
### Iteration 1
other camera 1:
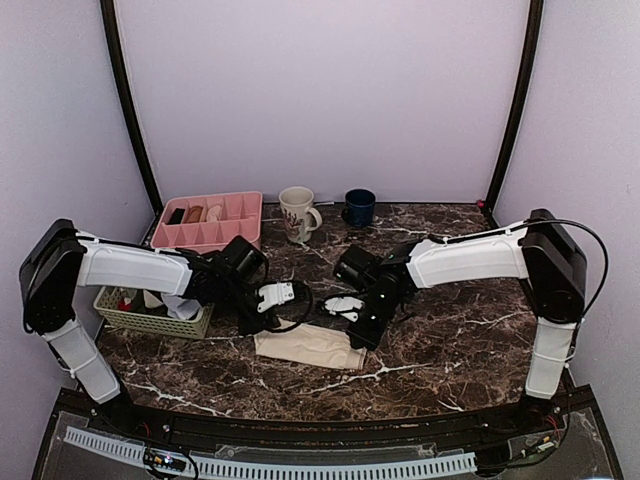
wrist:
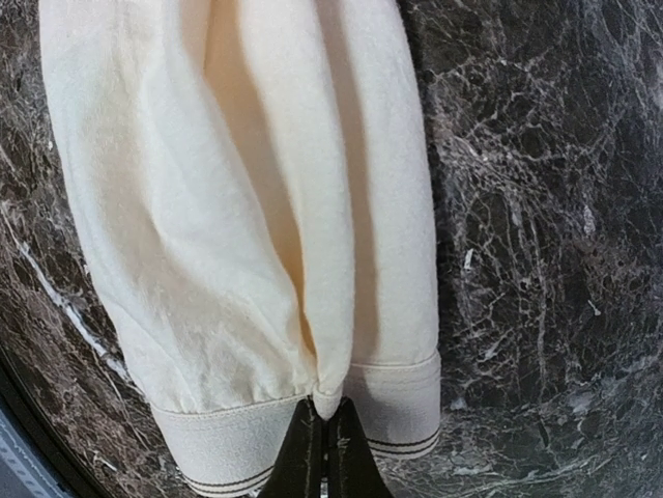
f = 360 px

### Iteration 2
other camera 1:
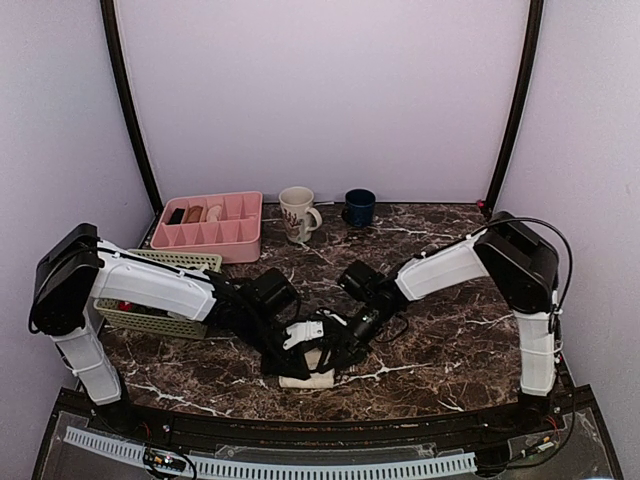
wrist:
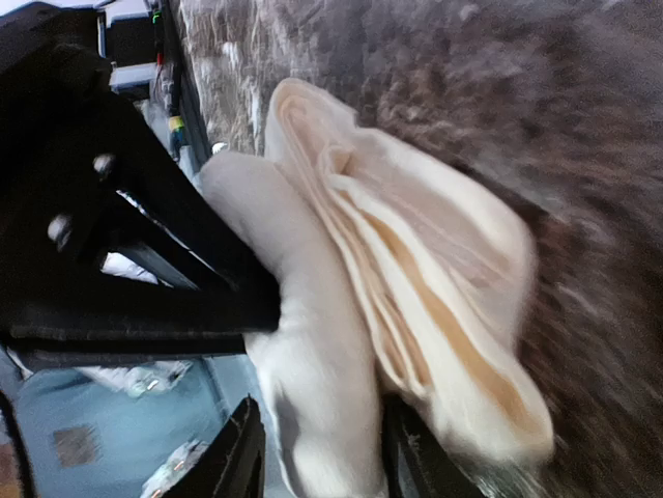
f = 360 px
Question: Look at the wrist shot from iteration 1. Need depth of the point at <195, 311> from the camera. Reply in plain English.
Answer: Looking through the camera, the point at <195, 311> is about 8.2cm away.

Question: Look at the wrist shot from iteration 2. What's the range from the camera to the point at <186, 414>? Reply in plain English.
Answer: In camera coordinates, the point at <186, 414> has a depth of 88.6cm.

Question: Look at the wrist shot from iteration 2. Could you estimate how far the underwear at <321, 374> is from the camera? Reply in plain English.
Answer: The underwear at <321, 374> appears at a camera distance of 8.2cm.

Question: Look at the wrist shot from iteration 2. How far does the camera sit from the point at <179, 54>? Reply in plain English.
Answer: The camera's distance to the point at <179, 54> comes out to 28.8cm.

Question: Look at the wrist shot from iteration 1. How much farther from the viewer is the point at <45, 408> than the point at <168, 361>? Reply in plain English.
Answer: The depth gap between the point at <168, 361> and the farther point at <45, 408> is 5.5cm.

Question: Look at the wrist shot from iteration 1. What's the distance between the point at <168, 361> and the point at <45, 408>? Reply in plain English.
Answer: Between the point at <168, 361> and the point at <45, 408>, the distance is 13.4cm.

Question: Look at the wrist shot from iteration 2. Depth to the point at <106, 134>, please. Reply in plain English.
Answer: From where the picture was taken, the point at <106, 134> is about 7.8cm away.

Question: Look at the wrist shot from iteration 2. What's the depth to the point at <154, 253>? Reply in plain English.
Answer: Relative to the camera, the point at <154, 253> sits at a depth of 9.7cm.

